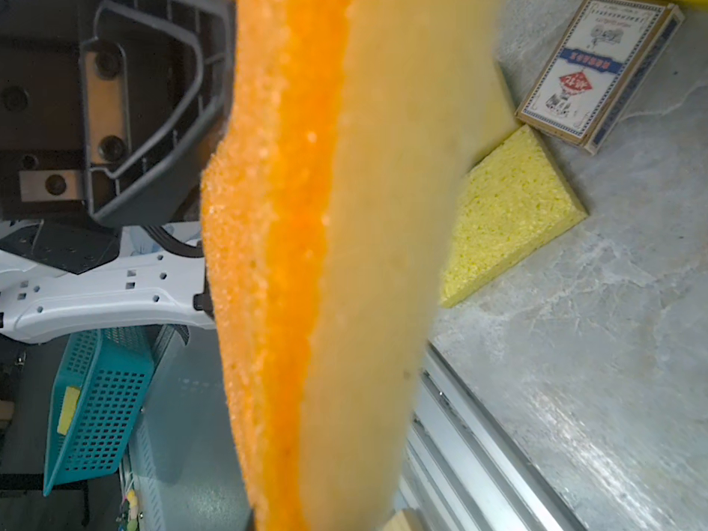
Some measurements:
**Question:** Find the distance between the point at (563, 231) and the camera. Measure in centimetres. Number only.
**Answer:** 35.2

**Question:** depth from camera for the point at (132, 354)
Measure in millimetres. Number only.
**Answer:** 778

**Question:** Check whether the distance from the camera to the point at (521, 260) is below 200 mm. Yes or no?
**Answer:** no

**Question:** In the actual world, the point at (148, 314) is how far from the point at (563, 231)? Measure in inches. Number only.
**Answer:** 12.6

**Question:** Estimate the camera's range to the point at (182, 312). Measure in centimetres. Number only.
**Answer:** 40.2

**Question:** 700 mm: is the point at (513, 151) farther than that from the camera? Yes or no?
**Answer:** no

